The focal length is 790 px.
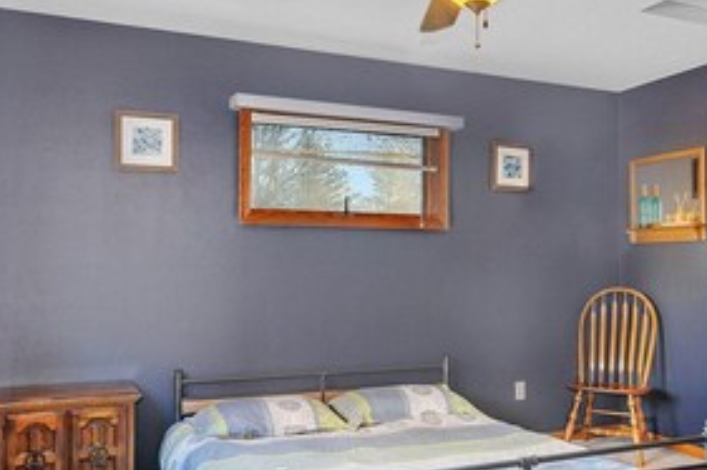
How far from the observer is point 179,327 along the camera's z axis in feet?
13.9

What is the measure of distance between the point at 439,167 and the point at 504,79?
0.81 metres

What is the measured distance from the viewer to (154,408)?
4138mm

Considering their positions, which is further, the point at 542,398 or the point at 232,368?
the point at 542,398

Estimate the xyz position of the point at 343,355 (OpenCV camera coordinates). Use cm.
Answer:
(-4, 70, 456)

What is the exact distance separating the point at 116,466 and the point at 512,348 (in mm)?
2498

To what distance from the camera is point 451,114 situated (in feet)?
16.2

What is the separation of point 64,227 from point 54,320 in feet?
1.51

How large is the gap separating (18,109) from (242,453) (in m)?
2.05

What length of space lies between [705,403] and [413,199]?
2171mm

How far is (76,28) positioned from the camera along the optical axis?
13.6ft

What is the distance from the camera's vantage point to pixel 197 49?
434cm

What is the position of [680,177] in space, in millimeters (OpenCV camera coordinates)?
(2107, -370, 4923)

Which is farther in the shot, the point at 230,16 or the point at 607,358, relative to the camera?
the point at 607,358

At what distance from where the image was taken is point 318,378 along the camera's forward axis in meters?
4.46

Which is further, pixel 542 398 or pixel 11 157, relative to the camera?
pixel 542 398

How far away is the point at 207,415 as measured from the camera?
3.76 metres

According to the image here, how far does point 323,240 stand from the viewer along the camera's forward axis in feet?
15.0

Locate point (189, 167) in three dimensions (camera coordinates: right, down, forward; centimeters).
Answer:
(-85, -36, 429)

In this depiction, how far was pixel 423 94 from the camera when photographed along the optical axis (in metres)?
4.87

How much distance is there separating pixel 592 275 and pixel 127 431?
316cm
